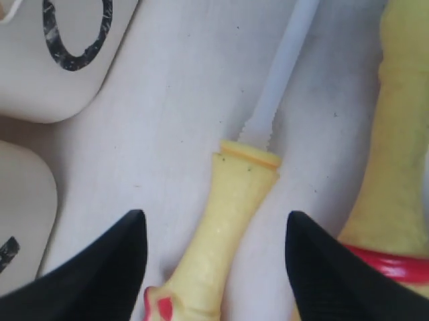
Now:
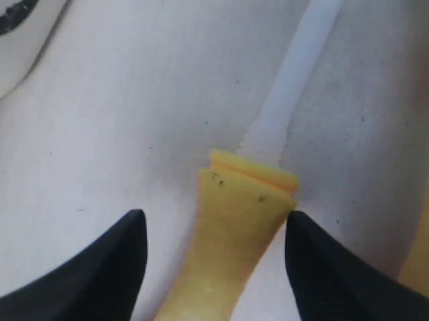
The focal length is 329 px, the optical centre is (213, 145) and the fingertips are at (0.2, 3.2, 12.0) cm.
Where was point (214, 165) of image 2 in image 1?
[220, 149]
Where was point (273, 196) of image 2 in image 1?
[262, 171]
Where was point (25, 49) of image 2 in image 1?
[96, 75]
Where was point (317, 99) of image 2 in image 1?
[302, 101]
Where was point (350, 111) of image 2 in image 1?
[326, 109]
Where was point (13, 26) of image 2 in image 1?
[89, 61]
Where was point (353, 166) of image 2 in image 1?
[327, 150]
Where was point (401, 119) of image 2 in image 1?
[365, 114]
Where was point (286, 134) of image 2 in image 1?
[272, 127]
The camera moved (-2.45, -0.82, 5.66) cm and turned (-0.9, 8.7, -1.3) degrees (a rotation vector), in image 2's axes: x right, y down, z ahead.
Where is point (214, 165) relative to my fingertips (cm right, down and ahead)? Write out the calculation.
In image 1: (220, 149)
Lens distortion: small
Without the rotation = (220, 149) rotated by (0.9, -8.7, 1.3) degrees = (170, 143)
Disparity in x = 170 - 214 = -44 px
Pixels from centre = 170 - 213 = -43 px
Depth = (focal length * move right - pixels from centre * move ahead) / disparity = (329 * (-2.45) - (-43) * 5.66) / (-44) = (-806.05 - (-243.38)) / (-44) = -562.67 / (-44) = 12.8 cm
Right of the camera = (x - centre x) * depth / focal length = (214 - 213) * 12.8 / 329 = 0.0 cm
Down from the camera = (y - centre y) * depth / focal length = (165 - 145) * 12.8 / 329 = 0.8 cm
Offset = (right, down, depth) - fingertips = (0.0, 0.8, 12.8) - (0.2, 3.2, 12.0) = (-0.2, -2.4, 0.8) cm
Between the fingers? no
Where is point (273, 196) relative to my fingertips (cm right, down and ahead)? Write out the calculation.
In image 1: (262, 171)
Lens distortion: small
Without the rotation = (262, 171) rotated by (0.9, -8.7, 1.3) degrees = (211, 166)
Disparity in x = 211 - 273 = -62 px
Pixels from centre = 211 - 213 = -2 px
Depth = (focal length * move right - pixels from centre * move ahead) / disparity = (329 * (-2.45) - (-2) * 5.66) / (-62) = (-806.05 - (-11.32)) / (-62) = -794.73 / (-62) = 12.8 cm
Right of the camera = (x - centre x) * depth / focal length = (273 - 213) * 12.8 / 329 = 2.3 cm
Down from the camera = (y - centre y) * depth / focal length = (196 - 145) * 12.8 / 329 = 2.0 cm
Offset = (right, down, depth) - fingertips = (2.3, 2.0, 12.8) - (0.2, 3.2, 12.0) = (2.1, -1.2, 0.8) cm
Between the fingers? maybe
